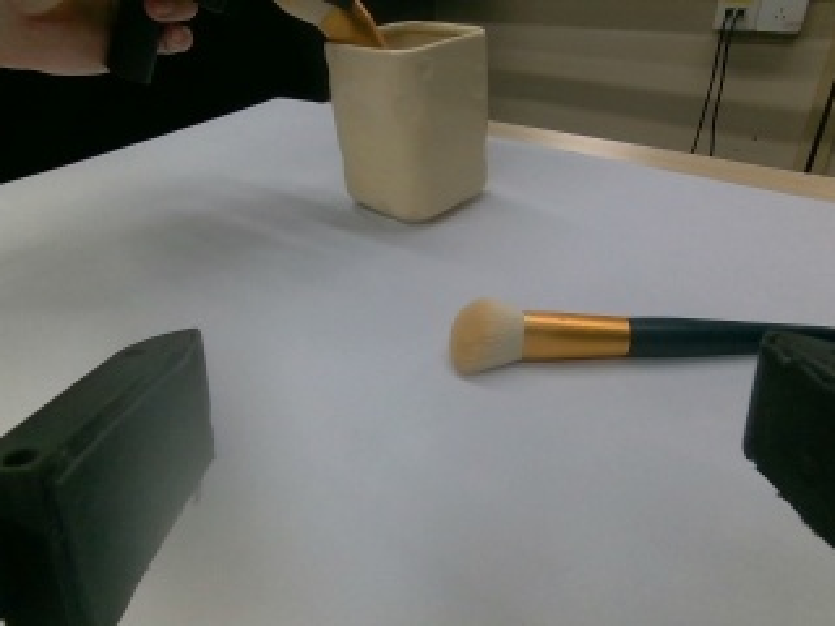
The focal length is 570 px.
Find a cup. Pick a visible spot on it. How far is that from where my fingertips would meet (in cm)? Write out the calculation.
Where the fingertips would meet: at (471, 345), depth ≈ 11.2 cm
Cup: at (410, 87), depth ≈ 31.9 cm
Ahead = object depth − fingertip depth = 31.9 − 11.2 = 20.7 cm
Right of the fingertips ≈ -1.8 cm
Down from the fingertips ≈ -13.3 cm
Straight-line distance = √(ahead² + right² + down²) = √(20.7² + (-1.8)² + (-13.3)²) = 24.7 cm
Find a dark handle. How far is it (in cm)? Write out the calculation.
Pixel: (134, 37)
Opposite edges: (110, 37), (156, 44)
Size in pixels = √((156 − 110)² + (44 − 37)²) = 47 px
True size ≈ 2.7 cm
Depth = focal length × true size ÷ size in pixels = 570 × 2.7 ÷ 47 = 32.7 cm
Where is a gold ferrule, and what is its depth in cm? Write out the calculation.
Pixel: (564, 335)
Opposite edges: (525, 335), (630, 335)
Size in pixels = 630 − 525 = 105 px
True size ≈ 4.5 cm
Depth = focal length × true size ÷ size in pixels = 570 × 4.5 ÷ 105 = 24.4 cm
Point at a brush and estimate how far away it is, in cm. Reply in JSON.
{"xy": [502, 335], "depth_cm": 24.3}
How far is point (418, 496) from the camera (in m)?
0.201
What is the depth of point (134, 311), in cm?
31.3
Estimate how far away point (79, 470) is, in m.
0.060
